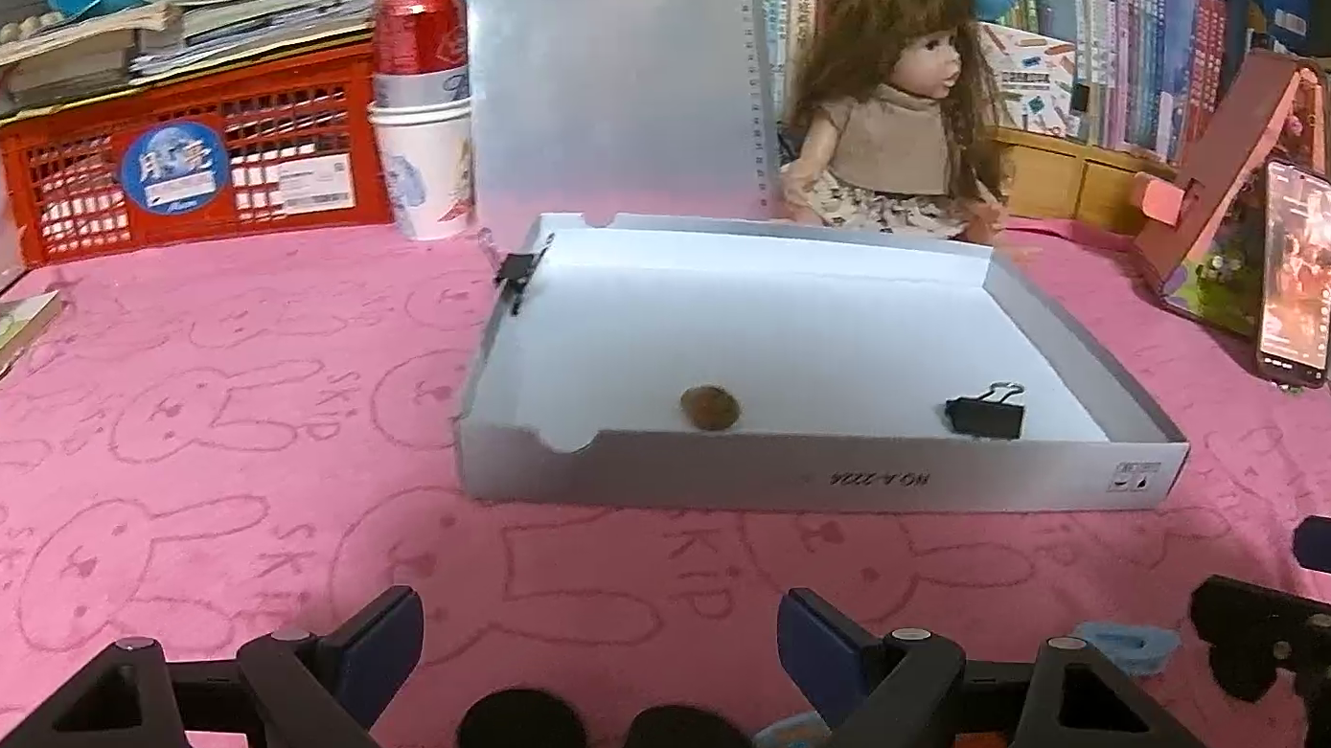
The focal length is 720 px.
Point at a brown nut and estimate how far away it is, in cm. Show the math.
Pixel: (710, 406)
Edges: (680, 408), (740, 408)
Size in the image = 740 - 680 = 60 px
Physical size ≈ 2.4 cm
Depth = focal length × physical size / size in the image = 720 × 2.4 / 60 = 28.8 cm
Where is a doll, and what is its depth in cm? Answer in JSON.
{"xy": [892, 119], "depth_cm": 47.0}
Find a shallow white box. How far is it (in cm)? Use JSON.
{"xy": [820, 481], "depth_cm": 24.3}
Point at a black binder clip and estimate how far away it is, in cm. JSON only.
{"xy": [985, 414], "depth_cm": 28.8}
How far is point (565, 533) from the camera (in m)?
0.244
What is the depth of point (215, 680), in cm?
8.5
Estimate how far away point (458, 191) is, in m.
0.477
